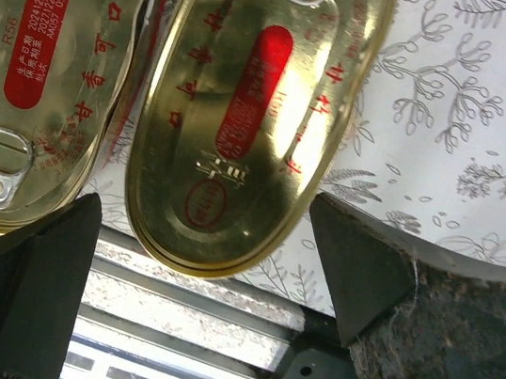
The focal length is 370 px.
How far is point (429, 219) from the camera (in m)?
0.187
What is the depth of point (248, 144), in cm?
13.7
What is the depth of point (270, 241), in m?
0.144
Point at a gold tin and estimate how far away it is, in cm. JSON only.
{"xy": [276, 33], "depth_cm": 12.8}
